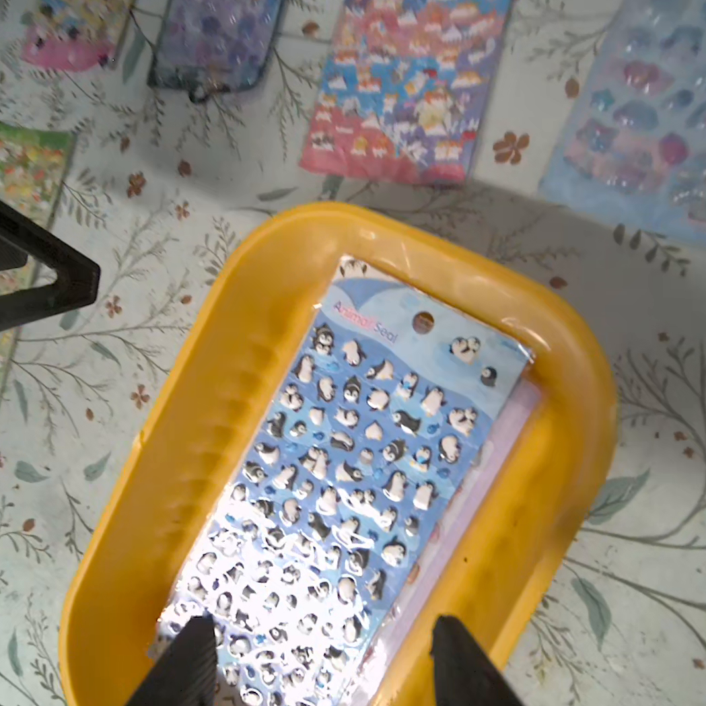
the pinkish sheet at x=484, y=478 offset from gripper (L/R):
Right 66 mm
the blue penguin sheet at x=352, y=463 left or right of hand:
Right
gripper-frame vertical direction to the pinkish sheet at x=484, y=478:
Down
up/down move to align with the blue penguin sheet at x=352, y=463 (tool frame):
Down 36 mm
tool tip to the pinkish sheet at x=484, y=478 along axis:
95 mm
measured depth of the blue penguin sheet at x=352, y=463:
210 mm
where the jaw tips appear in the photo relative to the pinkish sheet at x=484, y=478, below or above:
Below
